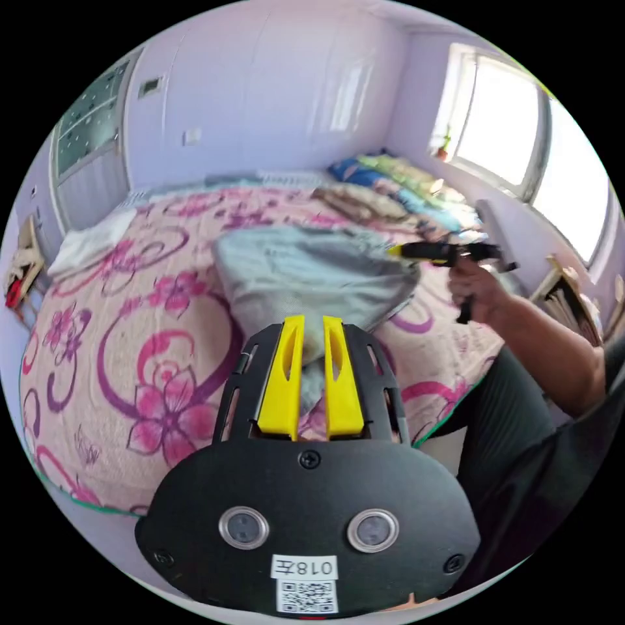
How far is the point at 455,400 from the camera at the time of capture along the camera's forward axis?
1.132 ft

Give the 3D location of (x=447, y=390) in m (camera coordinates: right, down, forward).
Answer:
(0.312, 0.171, 0.343)

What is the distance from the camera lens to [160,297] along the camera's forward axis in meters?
0.338

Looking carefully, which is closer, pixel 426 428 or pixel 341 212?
pixel 426 428

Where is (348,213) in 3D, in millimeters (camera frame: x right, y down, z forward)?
(167, -519, 818)

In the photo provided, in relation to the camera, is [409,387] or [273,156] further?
[273,156]

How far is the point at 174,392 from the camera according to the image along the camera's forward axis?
223 millimetres

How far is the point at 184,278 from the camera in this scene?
392 mm

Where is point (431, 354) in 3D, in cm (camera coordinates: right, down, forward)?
(27.2, 8.6, 37.1)

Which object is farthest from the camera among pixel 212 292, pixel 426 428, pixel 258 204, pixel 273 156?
pixel 273 156

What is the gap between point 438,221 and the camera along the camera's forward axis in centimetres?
85.4

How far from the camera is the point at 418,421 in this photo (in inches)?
11.61

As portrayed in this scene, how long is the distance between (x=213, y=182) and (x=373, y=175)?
1.291 metres

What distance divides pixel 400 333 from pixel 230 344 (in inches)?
13.88

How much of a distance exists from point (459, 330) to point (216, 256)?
67.7 cm

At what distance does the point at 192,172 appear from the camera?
116.8 centimetres

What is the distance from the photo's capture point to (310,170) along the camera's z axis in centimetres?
165.1

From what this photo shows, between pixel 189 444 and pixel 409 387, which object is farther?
pixel 409 387

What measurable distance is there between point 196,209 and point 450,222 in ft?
4.679

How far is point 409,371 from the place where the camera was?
33.3 centimetres

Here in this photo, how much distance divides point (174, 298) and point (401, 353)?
514mm

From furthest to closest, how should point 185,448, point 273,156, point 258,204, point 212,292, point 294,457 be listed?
point 273,156 → point 258,204 → point 212,292 → point 185,448 → point 294,457

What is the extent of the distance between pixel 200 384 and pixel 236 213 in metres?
0.716
